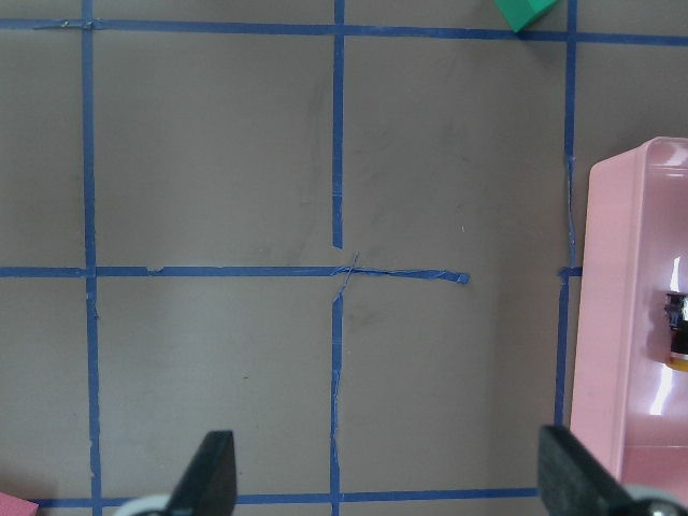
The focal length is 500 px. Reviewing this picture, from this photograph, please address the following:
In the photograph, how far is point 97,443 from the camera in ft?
1.648

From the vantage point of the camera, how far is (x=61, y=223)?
486mm

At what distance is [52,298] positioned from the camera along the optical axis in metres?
0.490

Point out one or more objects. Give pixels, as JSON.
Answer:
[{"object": "button", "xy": [677, 335]}]

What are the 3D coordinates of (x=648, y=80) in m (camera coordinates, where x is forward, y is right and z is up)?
(0.507, 0.310, 0.184)

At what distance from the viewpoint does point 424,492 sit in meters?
0.523

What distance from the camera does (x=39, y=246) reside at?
0.486 meters

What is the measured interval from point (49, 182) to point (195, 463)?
0.454 meters

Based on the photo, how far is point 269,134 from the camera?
1.610ft

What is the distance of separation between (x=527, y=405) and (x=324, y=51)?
41.7 centimetres

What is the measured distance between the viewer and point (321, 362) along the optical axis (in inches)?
20.03

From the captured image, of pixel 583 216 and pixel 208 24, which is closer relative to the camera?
pixel 208 24

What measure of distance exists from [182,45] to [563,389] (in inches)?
20.45

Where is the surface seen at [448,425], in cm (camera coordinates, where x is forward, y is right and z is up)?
(52.0, 10.8, -17.2)

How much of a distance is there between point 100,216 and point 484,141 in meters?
0.387

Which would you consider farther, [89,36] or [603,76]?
[603,76]

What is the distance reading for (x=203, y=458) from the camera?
0.128 m
